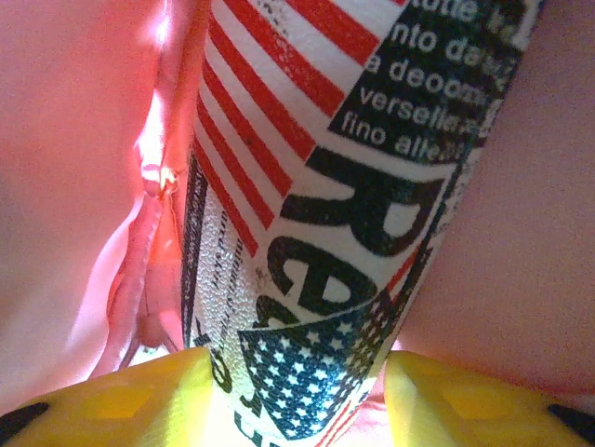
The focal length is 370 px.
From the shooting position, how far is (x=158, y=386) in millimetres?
70

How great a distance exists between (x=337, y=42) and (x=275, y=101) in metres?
0.015

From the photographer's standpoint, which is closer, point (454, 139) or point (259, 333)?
point (454, 139)

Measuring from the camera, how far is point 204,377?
0.279ft

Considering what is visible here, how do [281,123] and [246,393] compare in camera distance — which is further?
[246,393]

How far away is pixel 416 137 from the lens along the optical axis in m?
0.061

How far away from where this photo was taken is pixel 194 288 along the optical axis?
0.310 ft

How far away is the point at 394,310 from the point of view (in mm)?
78

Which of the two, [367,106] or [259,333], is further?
[259,333]

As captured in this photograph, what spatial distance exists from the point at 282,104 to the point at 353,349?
2.08 inches

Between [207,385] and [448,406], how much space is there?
0.055 m

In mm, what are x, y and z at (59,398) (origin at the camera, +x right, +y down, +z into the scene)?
(-43, 31, 66)

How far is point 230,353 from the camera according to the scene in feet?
0.292

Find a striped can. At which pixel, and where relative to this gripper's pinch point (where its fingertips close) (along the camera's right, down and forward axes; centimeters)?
[316,186], offset (0.3, -4.3, -2.6)

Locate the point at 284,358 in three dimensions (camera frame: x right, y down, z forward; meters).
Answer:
(-0.003, 0.030, 0.083)

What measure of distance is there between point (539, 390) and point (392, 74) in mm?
67

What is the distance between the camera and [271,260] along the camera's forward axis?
0.252 feet

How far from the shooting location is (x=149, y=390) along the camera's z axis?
7.0cm
